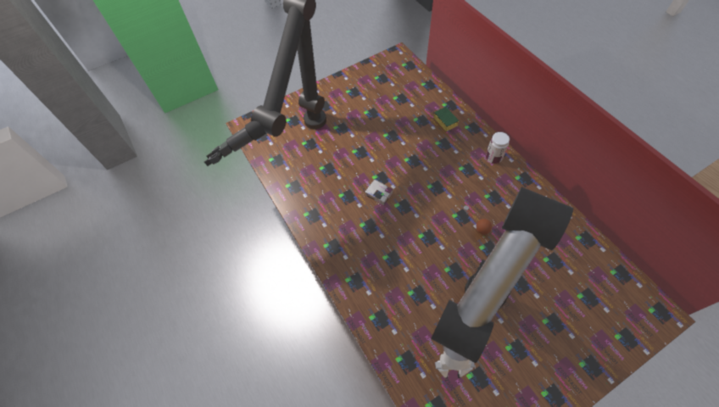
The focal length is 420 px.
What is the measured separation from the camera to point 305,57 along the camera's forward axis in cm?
153.4

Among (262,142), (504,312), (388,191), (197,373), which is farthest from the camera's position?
(197,373)

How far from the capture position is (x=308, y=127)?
182.5 cm

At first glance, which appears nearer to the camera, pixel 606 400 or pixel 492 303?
pixel 492 303

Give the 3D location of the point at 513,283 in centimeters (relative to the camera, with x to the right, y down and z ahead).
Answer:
(34.0, 17.7, 92.5)

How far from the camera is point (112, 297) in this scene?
2.170 m

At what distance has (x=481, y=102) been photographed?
207.5 centimetres

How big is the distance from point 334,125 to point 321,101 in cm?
13.7

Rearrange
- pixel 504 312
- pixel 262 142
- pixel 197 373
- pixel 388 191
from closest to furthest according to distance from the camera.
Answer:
pixel 504 312
pixel 388 191
pixel 262 142
pixel 197 373

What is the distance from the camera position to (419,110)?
1856 millimetres

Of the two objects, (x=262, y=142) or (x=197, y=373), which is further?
(x=197, y=373)

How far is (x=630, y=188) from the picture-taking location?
1.544m

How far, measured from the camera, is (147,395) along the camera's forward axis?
1920 mm

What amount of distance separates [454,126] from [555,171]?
1.637 feet

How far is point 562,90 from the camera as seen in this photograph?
5.243 feet

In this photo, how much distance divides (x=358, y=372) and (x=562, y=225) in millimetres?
1368

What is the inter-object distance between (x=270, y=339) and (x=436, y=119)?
1.292 m

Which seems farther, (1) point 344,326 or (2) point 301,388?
(1) point 344,326

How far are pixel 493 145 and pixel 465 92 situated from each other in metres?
0.647

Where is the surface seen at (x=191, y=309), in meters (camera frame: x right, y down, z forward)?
(-0.853, 0.535, 2.120)

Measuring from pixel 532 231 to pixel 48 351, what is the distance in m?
2.307

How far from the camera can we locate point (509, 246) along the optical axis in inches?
35.86

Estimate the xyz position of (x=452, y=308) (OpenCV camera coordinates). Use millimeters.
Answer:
(216, 244, 973)
